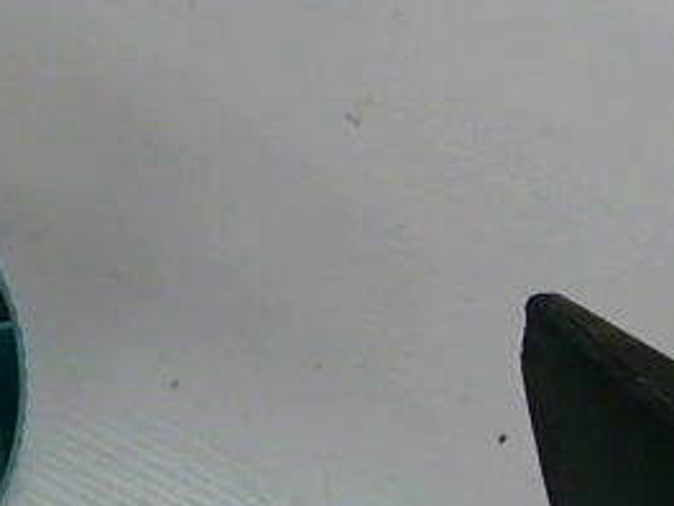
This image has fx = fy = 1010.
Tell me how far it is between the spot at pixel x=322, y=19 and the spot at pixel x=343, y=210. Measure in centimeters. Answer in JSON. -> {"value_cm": 9.6}
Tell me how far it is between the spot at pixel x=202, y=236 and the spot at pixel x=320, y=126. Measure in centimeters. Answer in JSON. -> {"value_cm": 7.5}
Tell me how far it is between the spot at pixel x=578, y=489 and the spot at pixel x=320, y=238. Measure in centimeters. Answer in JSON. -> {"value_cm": 28.5}
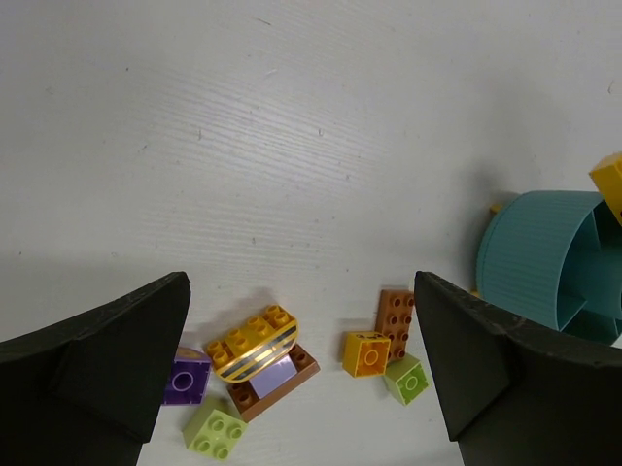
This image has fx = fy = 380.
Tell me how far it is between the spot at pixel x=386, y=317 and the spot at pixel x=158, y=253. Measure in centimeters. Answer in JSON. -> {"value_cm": 19.3}
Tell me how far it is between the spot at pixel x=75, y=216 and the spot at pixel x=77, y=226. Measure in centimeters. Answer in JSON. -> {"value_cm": 0.6}
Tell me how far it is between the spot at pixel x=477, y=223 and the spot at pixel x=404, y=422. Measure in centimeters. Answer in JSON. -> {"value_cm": 21.1}
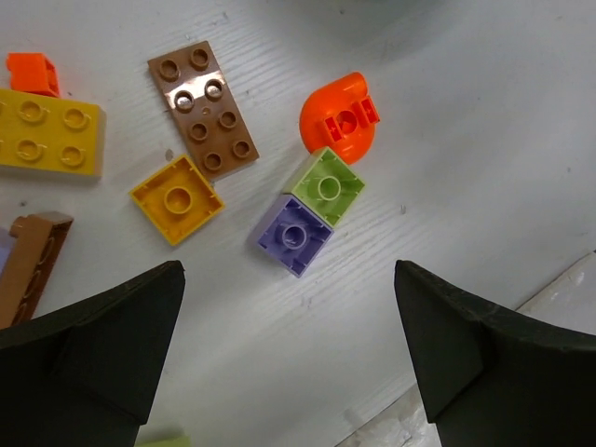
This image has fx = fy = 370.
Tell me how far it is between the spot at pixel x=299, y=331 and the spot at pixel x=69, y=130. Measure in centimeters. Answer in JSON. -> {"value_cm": 15.8}
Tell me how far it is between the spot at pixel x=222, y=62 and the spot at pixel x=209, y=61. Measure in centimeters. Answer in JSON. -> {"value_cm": 1.3}
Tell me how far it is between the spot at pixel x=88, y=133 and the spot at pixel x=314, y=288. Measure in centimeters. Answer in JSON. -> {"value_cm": 14.2}
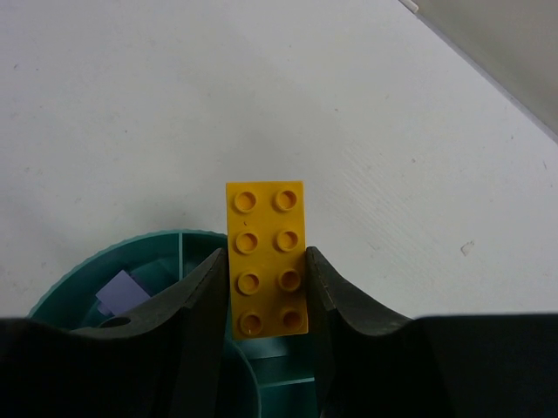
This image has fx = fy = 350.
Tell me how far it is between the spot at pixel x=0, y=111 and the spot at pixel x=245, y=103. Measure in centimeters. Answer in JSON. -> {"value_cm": 18.5}
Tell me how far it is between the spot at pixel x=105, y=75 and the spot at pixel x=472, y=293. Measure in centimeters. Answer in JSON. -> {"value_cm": 36.2}
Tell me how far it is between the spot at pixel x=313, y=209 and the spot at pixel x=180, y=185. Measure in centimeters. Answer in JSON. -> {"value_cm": 10.8}
